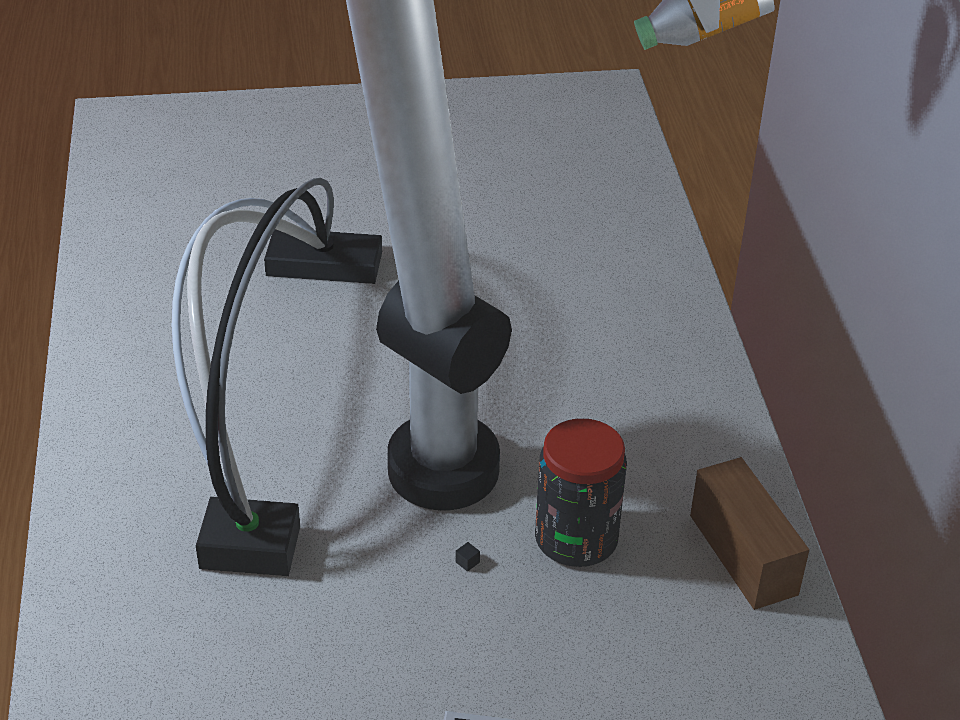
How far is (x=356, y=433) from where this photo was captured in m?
1.645

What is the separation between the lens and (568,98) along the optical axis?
83.59 inches

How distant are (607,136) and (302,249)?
18.24 inches

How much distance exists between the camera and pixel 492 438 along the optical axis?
1.593 metres

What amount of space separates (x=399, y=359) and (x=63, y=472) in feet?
1.223

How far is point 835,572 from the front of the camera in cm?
209.5

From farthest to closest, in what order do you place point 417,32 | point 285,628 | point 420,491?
1. point 420,491
2. point 285,628
3. point 417,32

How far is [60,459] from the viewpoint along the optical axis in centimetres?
160.9

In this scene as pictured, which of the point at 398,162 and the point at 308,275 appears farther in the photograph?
the point at 308,275

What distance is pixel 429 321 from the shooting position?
1.425m

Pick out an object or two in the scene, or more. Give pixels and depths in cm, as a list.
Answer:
- cube (467, 556): 150.2 cm
- block (749, 533): 146.5 cm

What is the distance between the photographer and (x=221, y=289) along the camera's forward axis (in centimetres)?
181.4

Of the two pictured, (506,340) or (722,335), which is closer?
(506,340)

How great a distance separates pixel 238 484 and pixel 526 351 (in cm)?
40.1

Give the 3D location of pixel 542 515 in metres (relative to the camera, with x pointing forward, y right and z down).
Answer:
(1.493, 0.058, 0.145)

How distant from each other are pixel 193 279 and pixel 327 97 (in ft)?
2.260

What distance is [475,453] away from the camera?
1.577 metres

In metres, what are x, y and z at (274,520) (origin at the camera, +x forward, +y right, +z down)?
(1.504, -0.193, 0.151)
